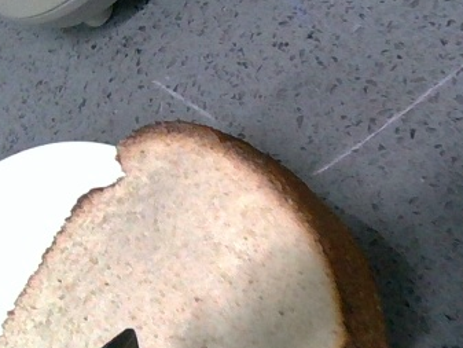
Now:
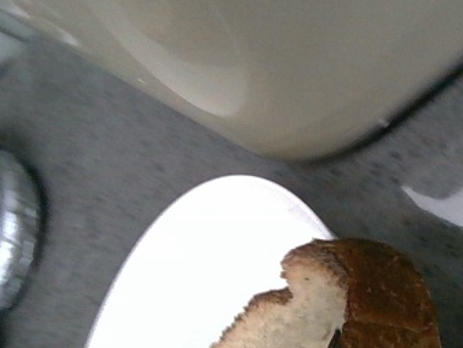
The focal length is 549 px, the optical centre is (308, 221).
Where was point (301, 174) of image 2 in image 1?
[68, 50]
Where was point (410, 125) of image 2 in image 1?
[156, 1]
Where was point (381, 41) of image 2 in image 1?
out of view
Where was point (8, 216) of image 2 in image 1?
out of view
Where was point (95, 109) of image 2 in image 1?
out of view
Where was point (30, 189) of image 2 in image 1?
out of view
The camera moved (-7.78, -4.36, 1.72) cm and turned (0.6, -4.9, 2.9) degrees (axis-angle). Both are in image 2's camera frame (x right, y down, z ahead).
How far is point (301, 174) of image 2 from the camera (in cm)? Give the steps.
In image 1: (68, 50)
Lens distortion: small
With the camera's turn undone = (68, 50) rotated by (-0.6, 4.9, -2.9) degrees = (115, 73)
Disparity in x = 115 - 301 = -186 px
Pixels from centre = 115 - 308 = -193 px
Depth = (focal length · move right - pixels from centre · move ahead) / disparity = (549 · (-7.78) - (-193) · 1.72) / (-186) = (-4271.22 - (-331.96)) / (-186) = -3939.26 / (-186) = 21.2 cm
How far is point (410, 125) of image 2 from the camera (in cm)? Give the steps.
In image 1: (156, 1)
Lens distortion: small
With the camera's turn undone = (156, 1) rotated by (-0.6, 4.9, -2.9) degrees = (196, 19)
Disparity in x = 196 - 410 = -214 px
Pixels from centre = 196 - 308 = -112 px
Depth = (focal length · move right - pixels from centre · move ahead) / disparity = (549 · (-7.78) - (-112) · 1.72) / (-214) = (-4271.22 - (-192.64)) / (-214) = -4078.58 / (-214) = 19.1 cm
